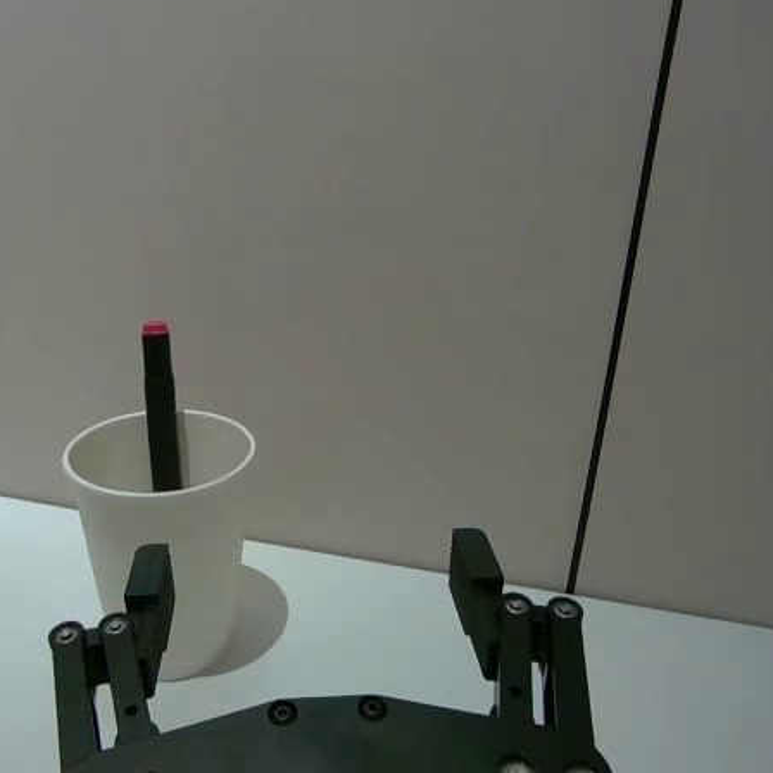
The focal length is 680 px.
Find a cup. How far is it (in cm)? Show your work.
Pixel: (106, 461)
Endpoints: (84, 533), (240, 552)
Size in the image = √((240 - 84)² + (552 - 533)²) = 157 px
True size ≈ 7.2 cm
Depth = focal length · true size / size in the image = 680 · 7.2 / 157 = 31.2 cm
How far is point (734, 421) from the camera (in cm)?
34.0
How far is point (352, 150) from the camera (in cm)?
34.3
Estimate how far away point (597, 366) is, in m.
0.349
